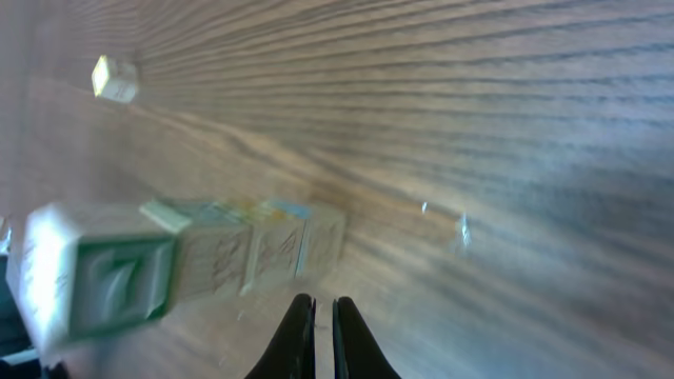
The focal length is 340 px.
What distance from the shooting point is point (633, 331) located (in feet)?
0.353

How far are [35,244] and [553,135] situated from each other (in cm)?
17.2

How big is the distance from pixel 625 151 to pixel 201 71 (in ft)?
0.887

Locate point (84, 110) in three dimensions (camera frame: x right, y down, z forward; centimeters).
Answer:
(-33.1, -10.4, 44.9)

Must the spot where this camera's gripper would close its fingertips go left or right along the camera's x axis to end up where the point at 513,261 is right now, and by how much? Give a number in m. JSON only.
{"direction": "right", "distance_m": 0.069}

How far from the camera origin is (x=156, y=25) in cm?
32.7

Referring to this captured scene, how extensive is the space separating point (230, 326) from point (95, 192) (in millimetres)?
295

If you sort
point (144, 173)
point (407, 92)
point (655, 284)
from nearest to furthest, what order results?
point (655, 284) < point (407, 92) < point (144, 173)

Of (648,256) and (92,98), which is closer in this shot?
(648,256)

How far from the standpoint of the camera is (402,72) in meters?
0.162

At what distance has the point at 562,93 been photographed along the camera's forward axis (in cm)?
12.2

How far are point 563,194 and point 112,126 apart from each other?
1.422ft

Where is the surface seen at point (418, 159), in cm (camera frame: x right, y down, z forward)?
(3.8, -1.3, 15.5)

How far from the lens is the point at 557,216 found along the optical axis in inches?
4.78

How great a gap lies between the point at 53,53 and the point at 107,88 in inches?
14.34

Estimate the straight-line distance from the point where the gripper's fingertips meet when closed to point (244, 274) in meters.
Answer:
0.049

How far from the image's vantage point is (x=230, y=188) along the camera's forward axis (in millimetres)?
242

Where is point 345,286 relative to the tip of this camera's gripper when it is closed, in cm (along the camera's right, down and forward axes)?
(0.6, 1.6, 8.2)

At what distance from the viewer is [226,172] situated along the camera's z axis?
0.804 ft

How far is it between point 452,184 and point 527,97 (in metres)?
0.044

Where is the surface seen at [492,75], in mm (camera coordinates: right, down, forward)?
(64, -46, 137)

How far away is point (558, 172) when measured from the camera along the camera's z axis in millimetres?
122

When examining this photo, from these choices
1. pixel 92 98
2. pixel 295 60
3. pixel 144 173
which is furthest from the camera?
pixel 92 98

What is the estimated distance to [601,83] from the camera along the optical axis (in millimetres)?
115

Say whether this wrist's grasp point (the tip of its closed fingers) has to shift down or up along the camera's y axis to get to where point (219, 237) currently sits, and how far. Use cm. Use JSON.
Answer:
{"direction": "up", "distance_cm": 1.8}

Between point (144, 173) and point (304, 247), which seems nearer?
point (304, 247)

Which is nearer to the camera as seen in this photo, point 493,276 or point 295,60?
point 493,276
